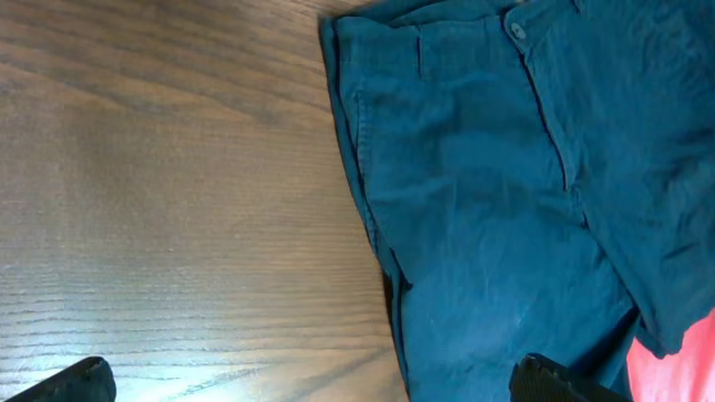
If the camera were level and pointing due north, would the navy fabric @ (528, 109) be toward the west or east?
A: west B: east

B: east

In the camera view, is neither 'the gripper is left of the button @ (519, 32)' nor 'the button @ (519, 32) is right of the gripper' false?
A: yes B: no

A: yes

